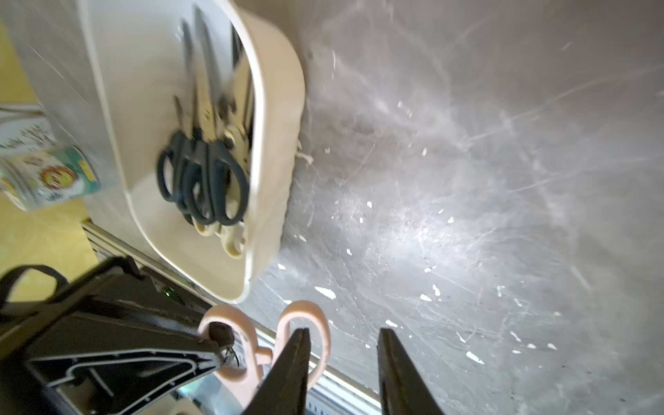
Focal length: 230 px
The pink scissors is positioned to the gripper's left.
